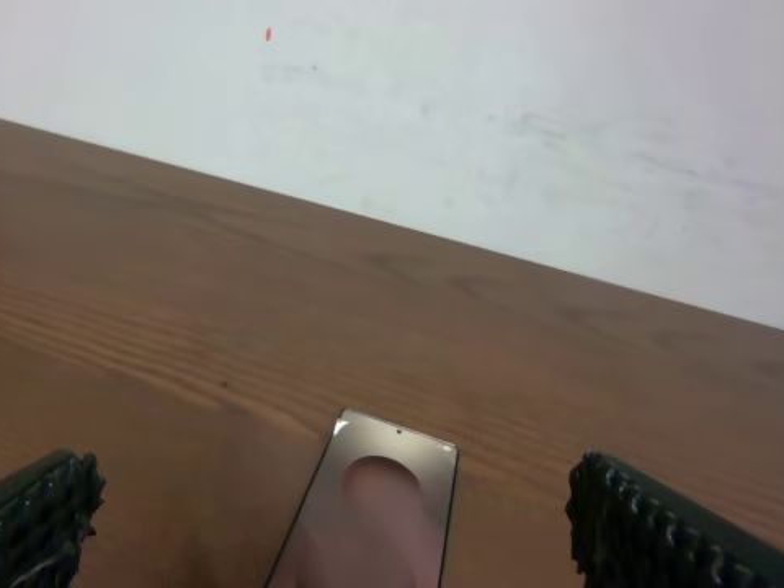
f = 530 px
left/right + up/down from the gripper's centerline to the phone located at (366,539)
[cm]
right: 1.6 / down: 15.7
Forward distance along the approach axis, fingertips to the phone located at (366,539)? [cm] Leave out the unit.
11.5
